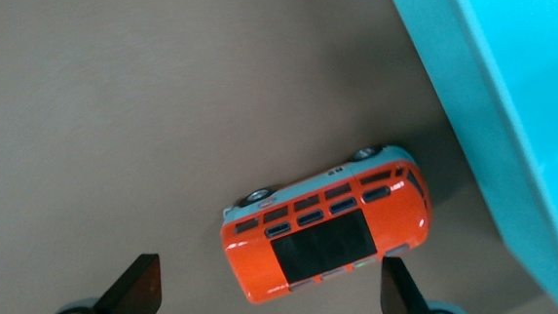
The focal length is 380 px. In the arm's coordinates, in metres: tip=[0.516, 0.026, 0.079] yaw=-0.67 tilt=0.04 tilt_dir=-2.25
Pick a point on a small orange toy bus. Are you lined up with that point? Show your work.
Small orange toy bus: pixel (293, 236)
Spot straight below the gripper: (278, 232)
Offset right in the image ≈ 0.008 m
Offset up in the image ≈ -0.002 m
Image right, in the arm's axes = (cos(yaw), sin(yaw)) = (cos(-0.67), sin(-0.67)) = (0.784, -0.621)
Image up, in the arm's axes = (-sin(yaw), cos(yaw)) = (0.621, 0.784)
Move = offset right × image right + offset up × image up = 0.008 × (0.784, -0.621) + (-0.002) × (0.621, 0.784) = (0.005, -0.007) m
Goal = tip + move = (0.516, 0.026) + (0.005, -0.007) = (0.521, 0.019) m
Distance to move = √(0.005² + (-0.007)²) = 0.009 m
Lined up (within 0.02 m)? 0.009 < 0.02, so yes
